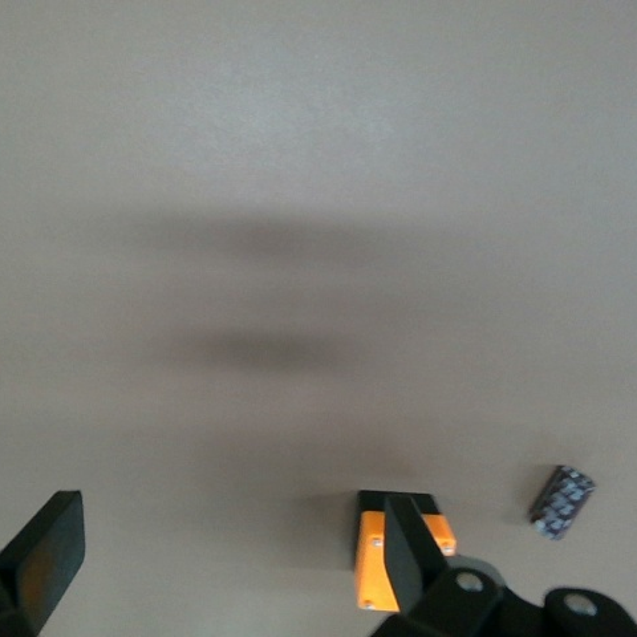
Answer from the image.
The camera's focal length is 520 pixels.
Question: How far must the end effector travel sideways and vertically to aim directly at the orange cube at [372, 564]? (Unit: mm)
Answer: 97 millimeters right / 177 millimeters down

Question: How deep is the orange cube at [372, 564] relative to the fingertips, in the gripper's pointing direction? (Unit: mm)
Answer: 249 millimeters

